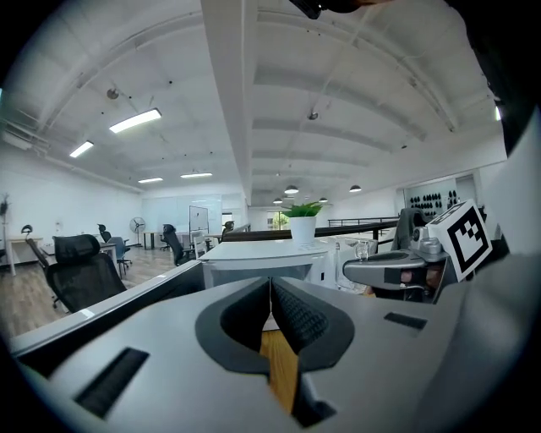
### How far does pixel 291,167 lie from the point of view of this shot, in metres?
5.789 m.

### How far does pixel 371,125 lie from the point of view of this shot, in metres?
3.030 m.

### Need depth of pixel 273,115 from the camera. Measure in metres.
3.039 m.

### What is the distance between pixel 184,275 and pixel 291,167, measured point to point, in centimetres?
618.1 cm.

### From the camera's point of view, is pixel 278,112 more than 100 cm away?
Yes.

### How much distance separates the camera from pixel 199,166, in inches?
202.8 in.

